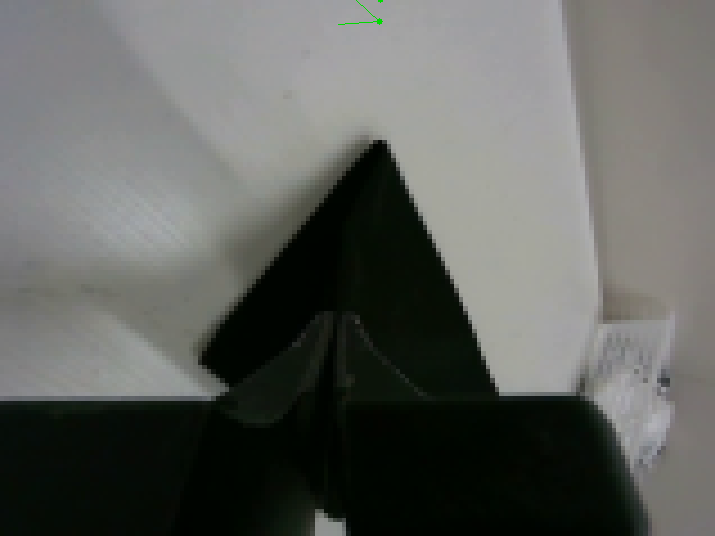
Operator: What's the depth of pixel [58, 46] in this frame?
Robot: 140 millimetres.
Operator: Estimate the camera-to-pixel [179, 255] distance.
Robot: 181 millimetres.
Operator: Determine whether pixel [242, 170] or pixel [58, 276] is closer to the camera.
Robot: Pixel [58, 276].
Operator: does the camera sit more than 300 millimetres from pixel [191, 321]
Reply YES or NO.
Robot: NO.
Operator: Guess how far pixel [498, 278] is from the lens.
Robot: 428 millimetres.
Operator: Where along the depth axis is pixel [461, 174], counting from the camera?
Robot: 345 millimetres.
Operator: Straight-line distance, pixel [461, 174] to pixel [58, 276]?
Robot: 284 millimetres.
